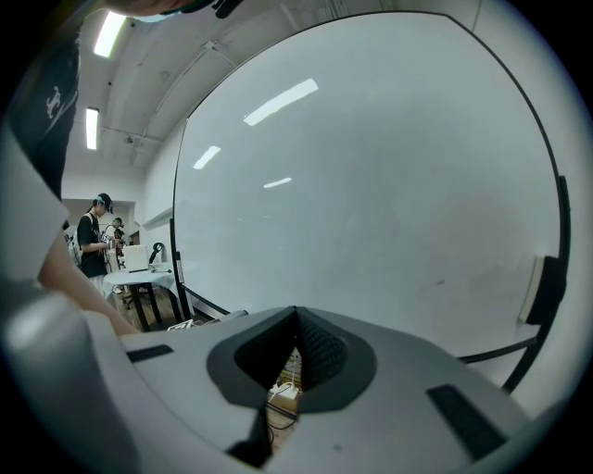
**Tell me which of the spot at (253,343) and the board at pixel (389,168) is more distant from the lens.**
The farther one is the board at pixel (389,168).

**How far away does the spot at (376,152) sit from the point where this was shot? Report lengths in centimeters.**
Maybe 27.7 centimeters.

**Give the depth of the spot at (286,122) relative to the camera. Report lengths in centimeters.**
36.3 centimeters from the camera.

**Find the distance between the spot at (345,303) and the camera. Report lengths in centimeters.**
The spot at (345,303) sits about 34.2 centimeters away.

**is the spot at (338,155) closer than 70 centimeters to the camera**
yes

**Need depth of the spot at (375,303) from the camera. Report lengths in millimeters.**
It's roughly 307 millimeters from the lens.

